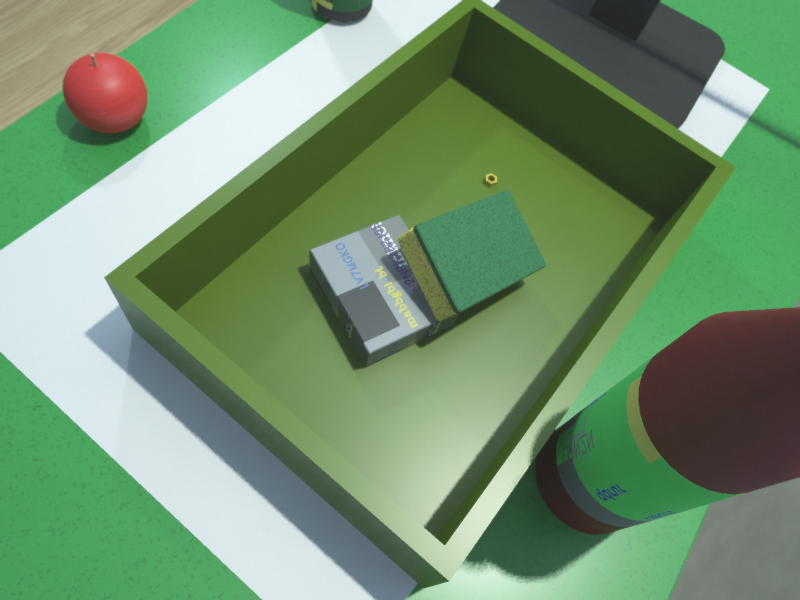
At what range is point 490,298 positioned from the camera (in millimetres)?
490

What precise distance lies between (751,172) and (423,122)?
315 mm

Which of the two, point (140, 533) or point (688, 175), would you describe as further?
point (688, 175)

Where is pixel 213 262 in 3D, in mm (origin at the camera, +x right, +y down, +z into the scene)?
(-132, -26, 447)

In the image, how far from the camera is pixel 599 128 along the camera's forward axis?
0.534 meters

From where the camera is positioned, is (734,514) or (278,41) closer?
(278,41)

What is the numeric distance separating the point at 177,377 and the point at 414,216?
0.220 meters

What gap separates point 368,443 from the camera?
425mm

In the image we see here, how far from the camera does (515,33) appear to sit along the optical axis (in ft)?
1.722

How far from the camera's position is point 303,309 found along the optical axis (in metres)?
0.463

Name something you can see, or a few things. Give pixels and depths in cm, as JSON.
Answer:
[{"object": "box", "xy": [375, 291], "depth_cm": 44.7}]

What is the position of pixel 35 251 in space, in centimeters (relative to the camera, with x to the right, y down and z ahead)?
(-26.3, -3.5, 45.7)

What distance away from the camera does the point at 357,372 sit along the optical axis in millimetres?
447

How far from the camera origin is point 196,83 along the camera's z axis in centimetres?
54.9

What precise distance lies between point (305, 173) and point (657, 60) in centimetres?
39.4

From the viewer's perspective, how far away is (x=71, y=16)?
5.307 ft

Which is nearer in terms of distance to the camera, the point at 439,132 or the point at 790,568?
the point at 439,132

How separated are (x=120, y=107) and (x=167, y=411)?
234mm
